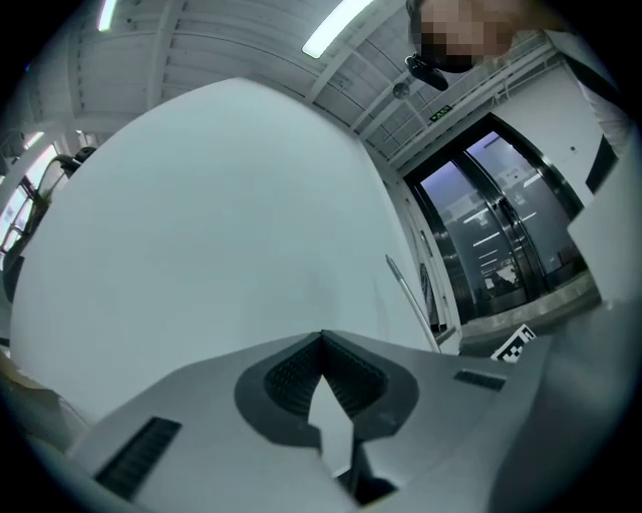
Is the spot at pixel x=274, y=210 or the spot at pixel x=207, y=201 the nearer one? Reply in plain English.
The spot at pixel x=207, y=201 is in front.
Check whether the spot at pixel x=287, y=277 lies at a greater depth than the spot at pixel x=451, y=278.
no
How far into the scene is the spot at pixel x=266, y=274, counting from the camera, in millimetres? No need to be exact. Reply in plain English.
About 340 mm.
